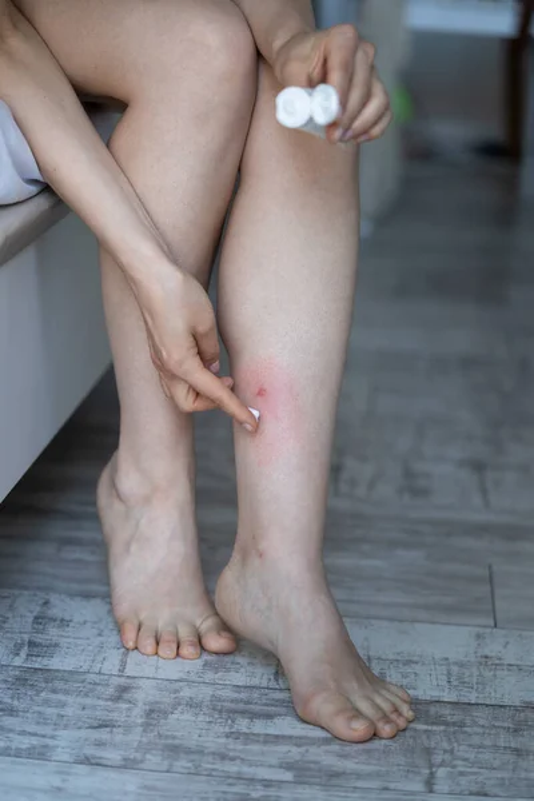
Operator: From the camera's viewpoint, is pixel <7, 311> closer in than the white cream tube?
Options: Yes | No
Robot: No
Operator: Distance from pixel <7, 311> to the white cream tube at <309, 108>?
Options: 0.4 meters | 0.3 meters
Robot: 0.4 meters
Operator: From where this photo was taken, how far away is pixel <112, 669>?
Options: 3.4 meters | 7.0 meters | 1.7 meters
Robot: 1.7 meters
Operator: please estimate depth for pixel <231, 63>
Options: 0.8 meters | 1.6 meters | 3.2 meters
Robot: 1.6 meters
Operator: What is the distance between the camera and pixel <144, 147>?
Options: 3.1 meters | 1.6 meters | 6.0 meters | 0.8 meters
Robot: 1.6 meters
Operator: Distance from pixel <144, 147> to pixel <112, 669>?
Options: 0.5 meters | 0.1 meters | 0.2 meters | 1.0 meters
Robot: 0.5 meters
